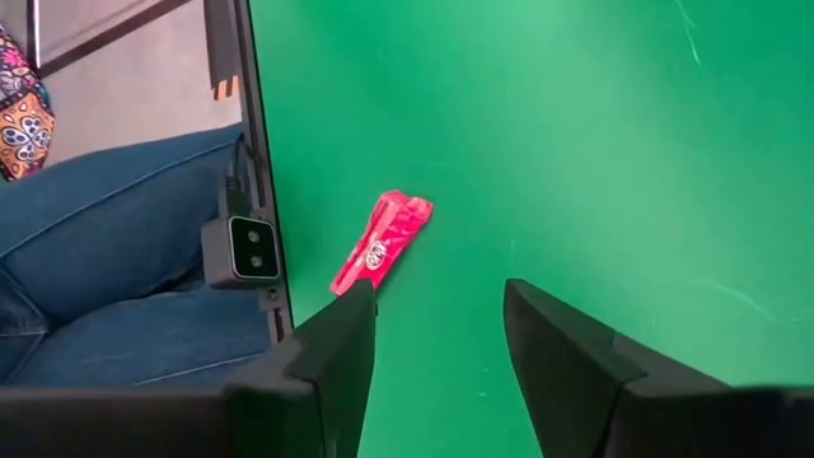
The left/right displacement of the red-wrapped candy relative to the tool tip is 13 mm to the left.
The fingertips would come level with the red-wrapped candy after a forward move of 161 mm.
